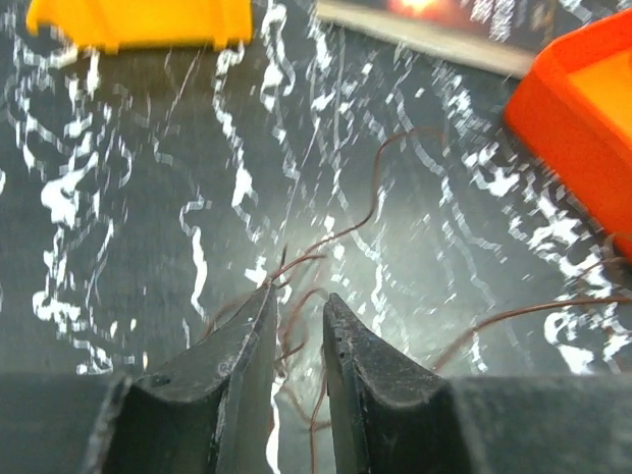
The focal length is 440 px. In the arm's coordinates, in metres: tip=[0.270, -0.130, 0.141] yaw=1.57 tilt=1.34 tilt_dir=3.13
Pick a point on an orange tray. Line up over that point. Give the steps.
Orange tray: at (583, 114)
Spot straight below the gripper: (286, 374)
Gap right in the picture ≈ 0.194 m
Gap up in the picture ≈ 0.160 m
Picture right, in the arm's axes = (cos(yaw), sin(yaw)) = (cos(1.57), sin(1.57)) = (0.001, 1.000)
Picture up, in the arm's axes = (-sin(yaw), cos(yaw)) = (-1.000, 0.001)
Move = gap right × picture right + gap up × picture up = 0.194 × (0.001, 1.000) + 0.160 × (-1.000, 0.001) = (-0.160, 0.194) m
Goal = tip + move = (0.270, -0.130) + (-0.160, 0.194) = (0.110, 0.064) m
Length of the move = √((-0.160)² + 0.194²) = 0.251 m
Lined up before moving (within 0.02 m)? 0.251 ≥ 0.02, so no
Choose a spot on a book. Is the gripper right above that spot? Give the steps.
Book: at (487, 35)
Spot straight below the gripper: (286, 374)
Gap right in the picture ≈ 0.167 m
Gap up in the picture ≈ 0.280 m
Picture right, in the arm's axes = (cos(yaw), sin(yaw)) = (cos(1.57), sin(1.57)) = (0.001, 1.000)
Picture up, in the arm's axes = (-sin(yaw), cos(yaw)) = (-1.000, 0.001)
Move = gap right × picture right + gap up × picture up = 0.167 × (0.001, 1.000) + 0.280 × (-1.000, 0.001) = (-0.280, 0.167) m
Goal = tip + move = (0.270, -0.130) + (-0.280, 0.167) = (-0.010, 0.037) m
Length of the move = √((-0.280)² + 0.167²) = 0.326 m
Lined up (within 0.02 m)? 0.326 ≥ 0.02, so no
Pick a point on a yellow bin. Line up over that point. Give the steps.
Yellow bin: at (106, 24)
Spot straight below the gripper: (286, 374)
Gap right in the picture ≈ -0.146 m
Gap up in the picture ≈ 0.260 m
Picture right, in the arm's axes = (cos(yaw), sin(yaw)) = (cos(1.57), sin(1.57)) = (0.001, 1.000)
Picture up, in the arm's axes = (-sin(yaw), cos(yaw)) = (-1.000, 0.001)
Move = gap right × picture right + gap up × picture up = -0.146 × (0.001, 1.000) + 0.260 × (-1.000, 0.001) = (-0.260, -0.146) m
Goal = tip + move = (0.270, -0.130) + (-0.260, -0.146) = (0.010, -0.276) m
Length of the move = √((-0.260)² + (-0.146)²) = 0.298 m
Lined up before moving (within 0.02 m)? 0.298 ≥ 0.02, so no
